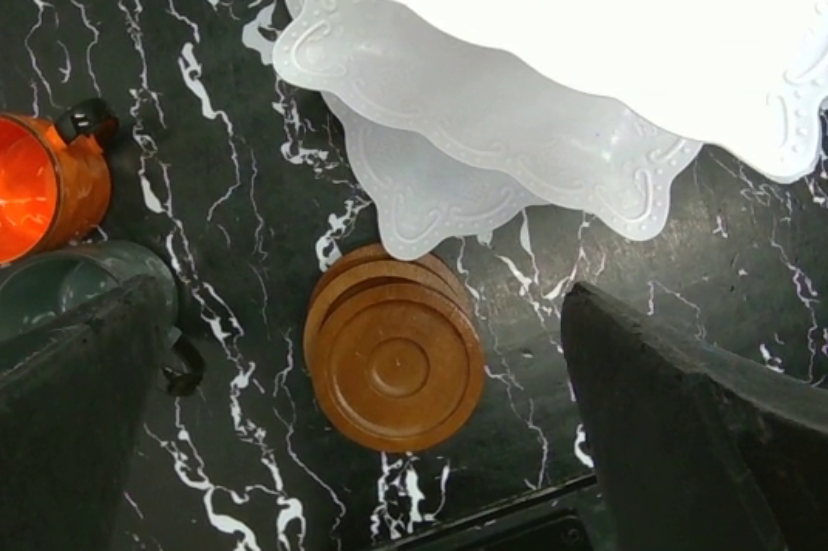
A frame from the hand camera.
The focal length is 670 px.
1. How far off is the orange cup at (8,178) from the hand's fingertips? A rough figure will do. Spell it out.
Fifteen inches
